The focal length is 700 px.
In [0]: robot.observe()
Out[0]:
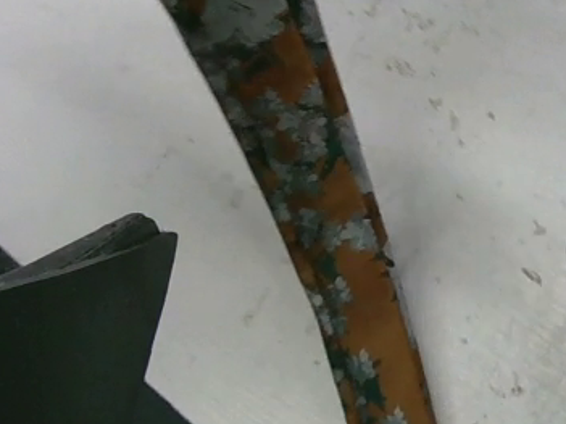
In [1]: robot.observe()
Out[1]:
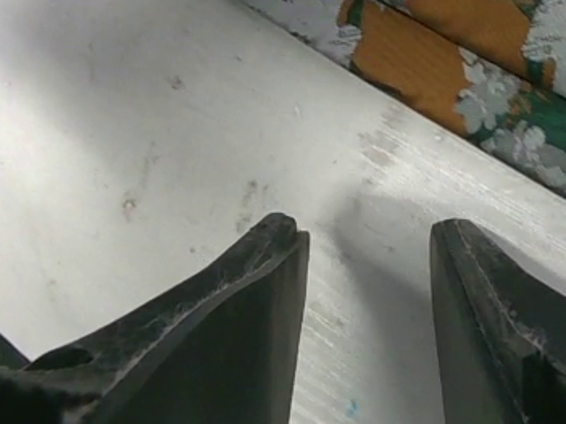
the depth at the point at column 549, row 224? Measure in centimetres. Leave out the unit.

14.0

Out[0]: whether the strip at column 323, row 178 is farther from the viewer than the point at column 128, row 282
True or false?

True

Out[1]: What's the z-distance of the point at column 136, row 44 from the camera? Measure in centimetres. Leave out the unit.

19.3

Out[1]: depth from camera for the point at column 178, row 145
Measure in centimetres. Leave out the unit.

18.8

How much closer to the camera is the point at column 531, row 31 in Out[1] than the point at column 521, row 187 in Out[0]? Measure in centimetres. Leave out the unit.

22.5

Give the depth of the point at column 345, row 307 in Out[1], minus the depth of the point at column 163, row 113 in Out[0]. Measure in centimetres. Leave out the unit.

-30.0

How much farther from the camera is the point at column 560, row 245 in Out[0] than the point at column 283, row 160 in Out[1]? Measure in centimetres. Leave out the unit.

16.2

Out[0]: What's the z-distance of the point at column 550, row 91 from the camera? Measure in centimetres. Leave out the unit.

36.3

